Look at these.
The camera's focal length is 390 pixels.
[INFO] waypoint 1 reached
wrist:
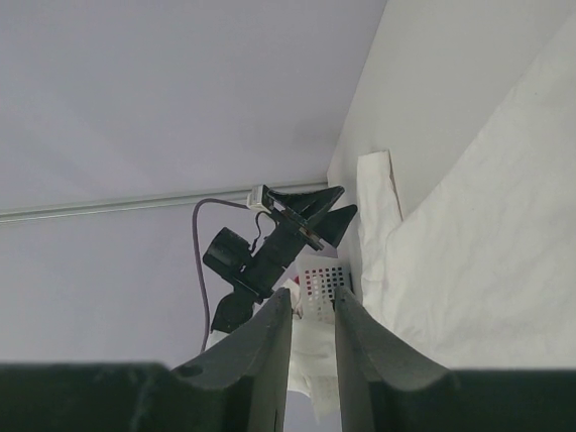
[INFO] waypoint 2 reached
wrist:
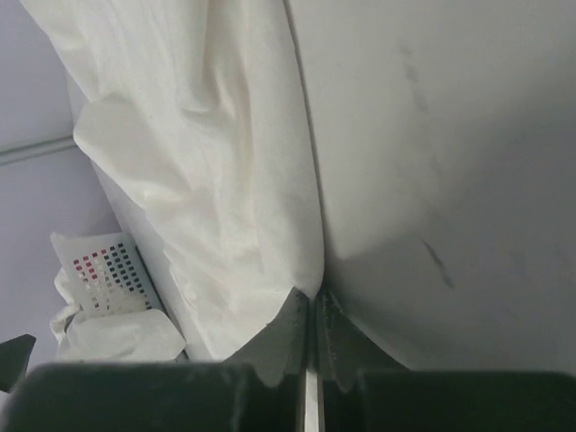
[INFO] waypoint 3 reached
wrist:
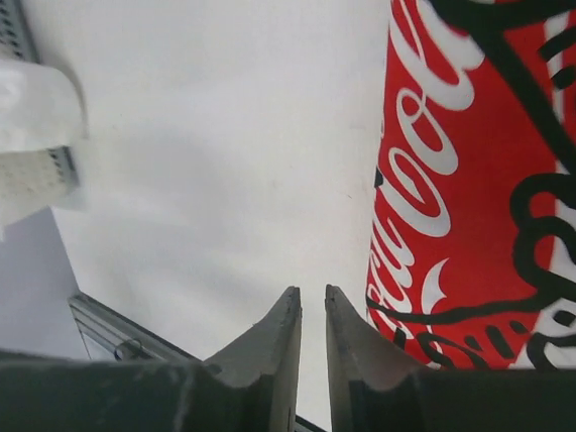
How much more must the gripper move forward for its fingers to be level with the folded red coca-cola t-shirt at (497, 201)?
0.030 metres

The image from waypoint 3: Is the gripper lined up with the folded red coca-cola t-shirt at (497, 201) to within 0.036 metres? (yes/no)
No

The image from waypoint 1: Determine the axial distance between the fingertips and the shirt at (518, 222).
0.077 metres

